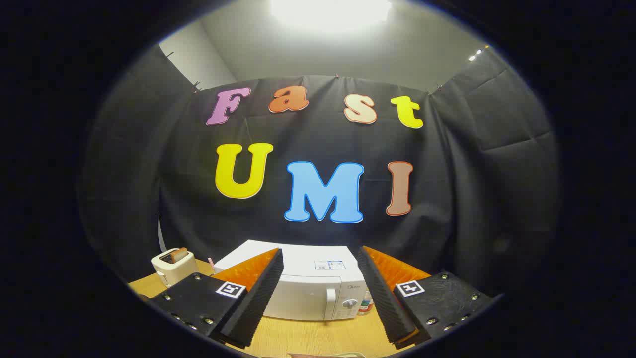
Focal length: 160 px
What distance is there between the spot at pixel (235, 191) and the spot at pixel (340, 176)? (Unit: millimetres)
497 mm
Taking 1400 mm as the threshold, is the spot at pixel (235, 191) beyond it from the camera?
no
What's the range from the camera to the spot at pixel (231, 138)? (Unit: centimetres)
73.1 cm
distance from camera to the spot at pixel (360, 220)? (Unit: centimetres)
69.0 cm
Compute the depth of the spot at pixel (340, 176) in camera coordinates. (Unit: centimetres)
71.2 cm
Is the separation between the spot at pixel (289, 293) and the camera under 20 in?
yes
